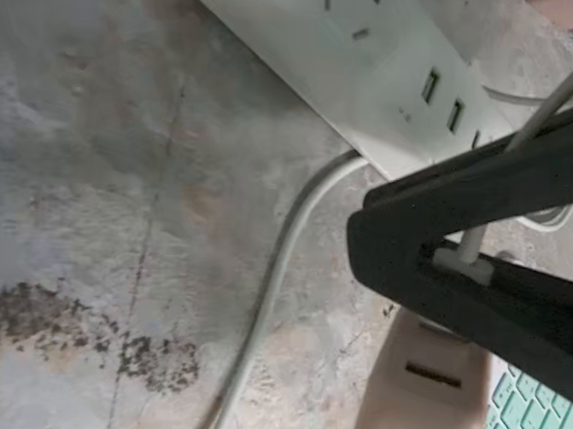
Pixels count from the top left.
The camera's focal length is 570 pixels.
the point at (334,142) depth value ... 20.0 cm.
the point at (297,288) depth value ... 19.2 cm.
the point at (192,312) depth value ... 17.5 cm.
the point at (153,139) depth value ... 17.0 cm.
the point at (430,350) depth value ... 12.5 cm.
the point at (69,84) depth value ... 16.0 cm.
